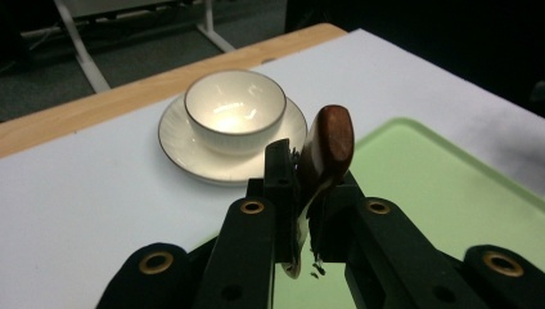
Where is the white bowl at (235, 99) relative to the green tray at (465, 205) in the image, left or right? Answer: Left.
Reply with right or left: which side of the green tray at (465, 205) is the white plate at (220, 169) on in the image? Answer: Left.
To place the white bowl at (235, 99) at the white plate at (220, 169), would a person move it down or up in the picture? Answer: Down.
Is the 20 centimetres finger gap wide enough to fit the white bowl at (235, 99)? (yes/no) Answer: Yes.
